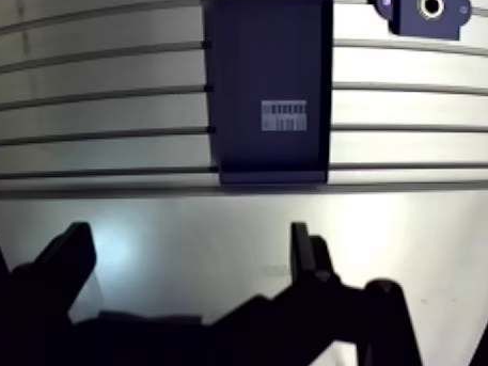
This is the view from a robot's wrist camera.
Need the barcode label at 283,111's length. 50 millimetres
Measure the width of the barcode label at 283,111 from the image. 34 millimetres
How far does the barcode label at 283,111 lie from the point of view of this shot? 457 millimetres
